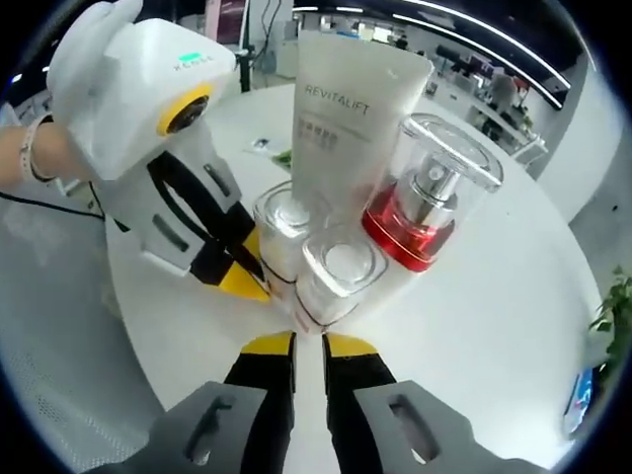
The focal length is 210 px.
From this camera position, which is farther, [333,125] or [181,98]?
[333,125]

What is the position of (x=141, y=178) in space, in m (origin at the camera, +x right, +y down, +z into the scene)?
(-0.091, -0.031, 0.082)

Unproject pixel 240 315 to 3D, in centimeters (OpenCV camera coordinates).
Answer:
(-6.7, 6.9, 17.3)

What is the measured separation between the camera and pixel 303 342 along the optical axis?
0.166 meters

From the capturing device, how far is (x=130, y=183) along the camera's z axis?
3.02 inches

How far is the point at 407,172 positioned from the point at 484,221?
1.125 feet

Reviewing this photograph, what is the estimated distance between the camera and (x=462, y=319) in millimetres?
189

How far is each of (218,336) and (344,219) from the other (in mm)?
150

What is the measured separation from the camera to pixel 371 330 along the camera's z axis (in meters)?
0.178

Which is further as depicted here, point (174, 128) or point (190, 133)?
point (190, 133)

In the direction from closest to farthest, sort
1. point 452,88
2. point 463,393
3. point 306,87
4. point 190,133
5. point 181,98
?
point 181,98 < point 306,87 < point 190,133 < point 463,393 < point 452,88

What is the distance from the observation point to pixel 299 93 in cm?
8.2

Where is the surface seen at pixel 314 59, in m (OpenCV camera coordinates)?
(0.000, -0.074, 0.067)

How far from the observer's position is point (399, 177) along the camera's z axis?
7.6 centimetres

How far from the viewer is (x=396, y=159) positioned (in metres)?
0.075

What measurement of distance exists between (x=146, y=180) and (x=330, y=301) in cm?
11.1

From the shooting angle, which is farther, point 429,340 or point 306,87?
point 429,340

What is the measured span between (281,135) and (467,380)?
1.482 ft

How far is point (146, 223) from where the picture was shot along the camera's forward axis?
0.087 meters

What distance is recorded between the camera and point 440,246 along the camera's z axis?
73 mm

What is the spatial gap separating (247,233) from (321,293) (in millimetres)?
83

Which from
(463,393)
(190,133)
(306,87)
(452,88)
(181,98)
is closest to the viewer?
(181,98)

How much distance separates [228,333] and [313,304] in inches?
4.39
